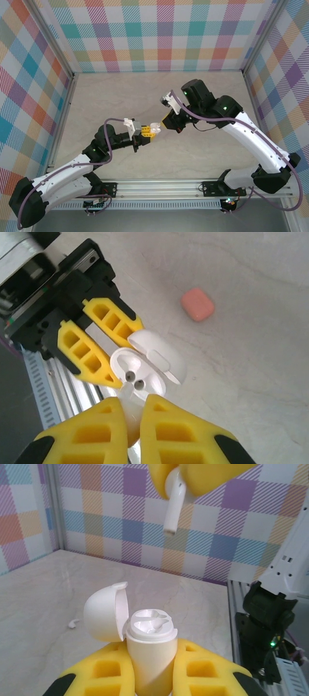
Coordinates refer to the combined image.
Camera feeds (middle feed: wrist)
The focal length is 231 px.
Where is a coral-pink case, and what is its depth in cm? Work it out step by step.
Pixel: (197, 304)
Opposite edges: (187, 292), (208, 317)
Size in the image = √((208 − 187)² + (317 − 292)²) = 33 px
Real size ≈ 6.1 cm
Distance = focal length × real size / size in the image = 231 × 6.1 / 33 = 42.7 cm
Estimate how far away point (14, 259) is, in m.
0.109
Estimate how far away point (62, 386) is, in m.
0.464
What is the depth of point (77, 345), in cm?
16.1
